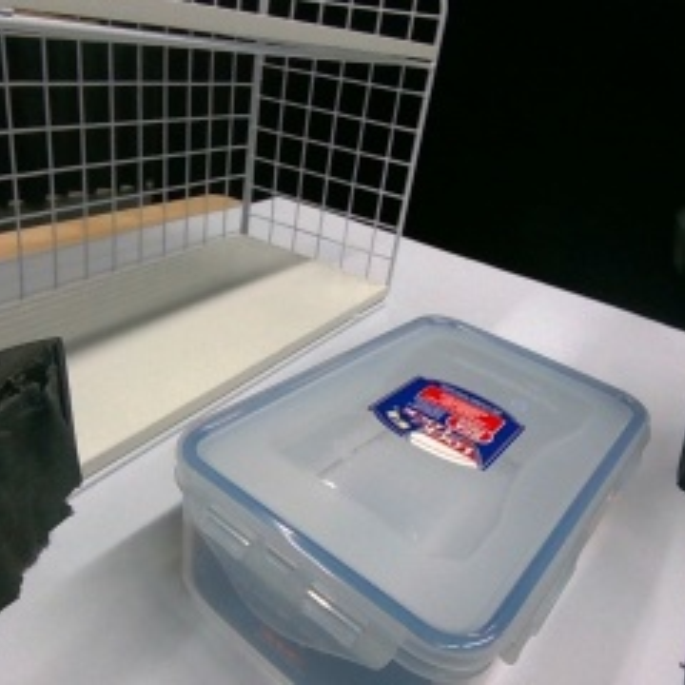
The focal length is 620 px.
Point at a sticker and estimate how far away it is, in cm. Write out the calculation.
Location: (432, 412)
Edge pixels: (391, 393), (504, 449)
Size in the image = √((504 - 391)² + (449 - 393)²) = 126 px
Physical size ≈ 5.1 cm
Depth = focal length × physical size / size in the image = 620 × 5.1 / 126 = 25.1 cm
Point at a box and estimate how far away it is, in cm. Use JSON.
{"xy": [398, 486], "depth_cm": 21.2}
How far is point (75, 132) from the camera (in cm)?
51.2
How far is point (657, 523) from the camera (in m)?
0.319
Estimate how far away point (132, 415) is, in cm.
31.2
